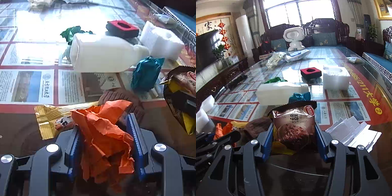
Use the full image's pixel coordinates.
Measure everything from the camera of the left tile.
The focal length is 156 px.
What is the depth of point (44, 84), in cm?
21.7
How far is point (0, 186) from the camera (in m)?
0.045
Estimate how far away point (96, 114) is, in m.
0.106
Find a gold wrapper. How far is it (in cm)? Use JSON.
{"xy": [52, 119], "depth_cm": 14.3}
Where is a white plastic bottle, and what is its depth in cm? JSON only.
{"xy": [105, 57], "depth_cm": 23.7}
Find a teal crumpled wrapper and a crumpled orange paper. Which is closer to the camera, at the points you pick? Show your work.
Teal crumpled wrapper: at (146, 73), depth ~ 22.9 cm
Crumpled orange paper: at (105, 139), depth ~ 9.2 cm
Compare the depths: 9.2 < 22.9
Closer: crumpled orange paper
